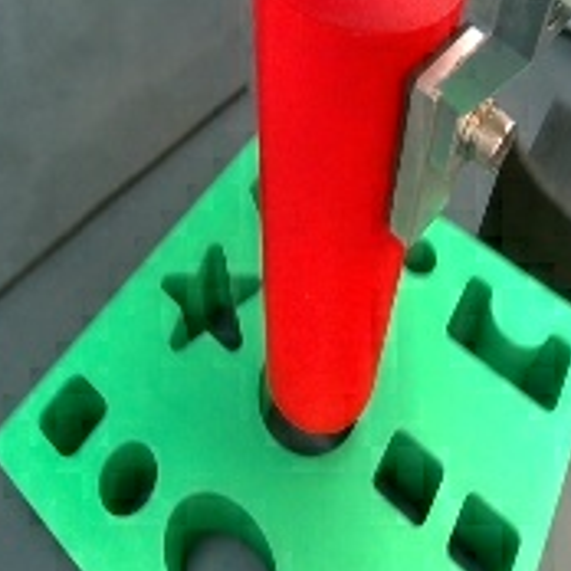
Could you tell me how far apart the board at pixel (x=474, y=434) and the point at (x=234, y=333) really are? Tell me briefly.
roughly 15 cm
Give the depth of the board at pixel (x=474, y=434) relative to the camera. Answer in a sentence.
The board at pixel (x=474, y=434) sits about 25 cm away.
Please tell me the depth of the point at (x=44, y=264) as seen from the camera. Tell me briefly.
36 cm.
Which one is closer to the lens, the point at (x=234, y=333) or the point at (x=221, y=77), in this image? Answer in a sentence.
That's the point at (x=234, y=333).
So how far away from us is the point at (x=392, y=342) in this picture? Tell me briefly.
Close to 27 cm.
